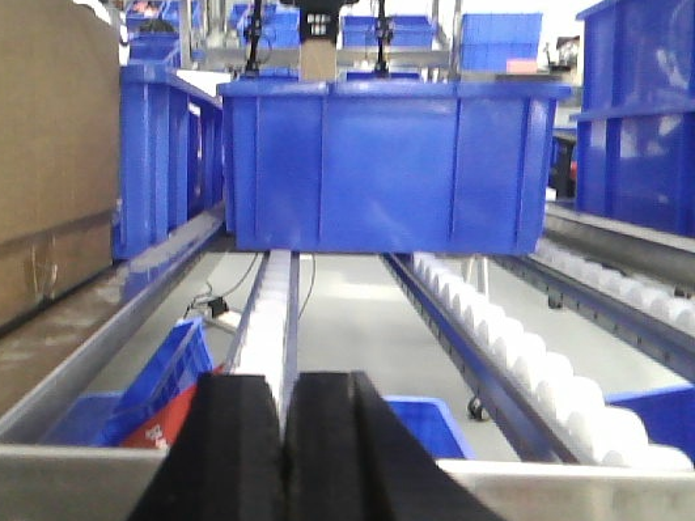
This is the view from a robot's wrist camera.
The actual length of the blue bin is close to 33.5 cm.
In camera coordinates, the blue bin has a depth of 66.1 cm.
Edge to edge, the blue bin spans 17.6 cm.
